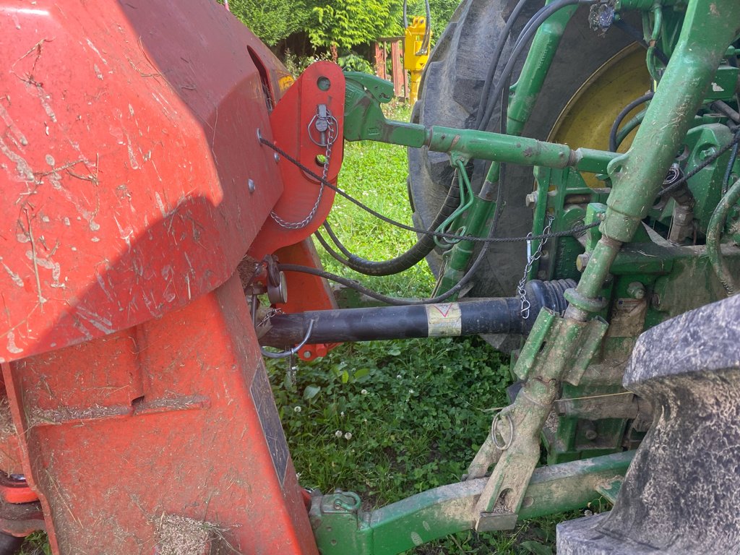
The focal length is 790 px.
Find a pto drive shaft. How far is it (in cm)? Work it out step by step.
Location: (417, 319)
Edges: (259, 333), (565, 304)
Size in the image = √((565 - 259)² + (333 - 304)²) = 307 px
Actual size ≈ 70.0 cm
Depth = focal length × actual size / size in the image = 790 × 70.0 / 307 = 180.1 cm
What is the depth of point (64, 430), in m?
1.29
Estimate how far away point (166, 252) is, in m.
1.15
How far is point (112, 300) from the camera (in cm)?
110.7
